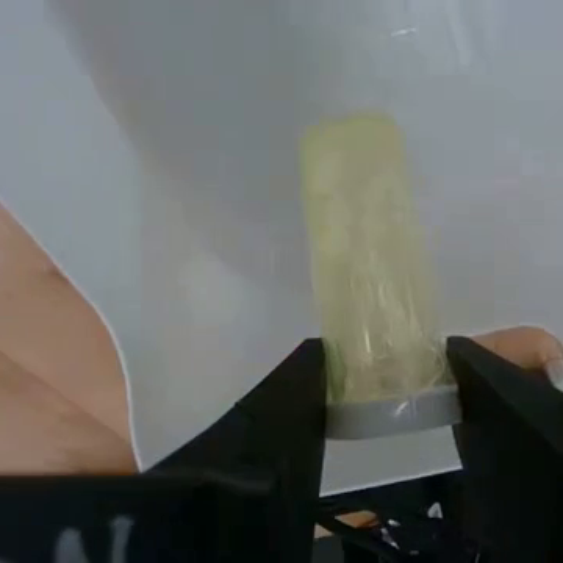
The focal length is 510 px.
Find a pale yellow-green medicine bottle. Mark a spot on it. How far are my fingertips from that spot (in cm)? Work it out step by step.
Where the fingertips would meet: pixel (391, 367), depth ≈ 10.9 cm
Pale yellow-green medicine bottle: pixel (372, 268), depth ≈ 10.0 cm
Forward = object depth - fingertip depth = 10.0 - 10.9 = -0.9 cm
Right of the fingertips ≈ -0.4 cm
Down from the fingertips ≈ -2.1 cm
Straight-line distance = √(forward² + right² + down²) = √((-0.9)² + (-0.4)² + (-2.1)²) = 2.3 cm
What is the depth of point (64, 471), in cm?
26.4
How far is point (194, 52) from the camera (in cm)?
12.1
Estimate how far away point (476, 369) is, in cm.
9.1
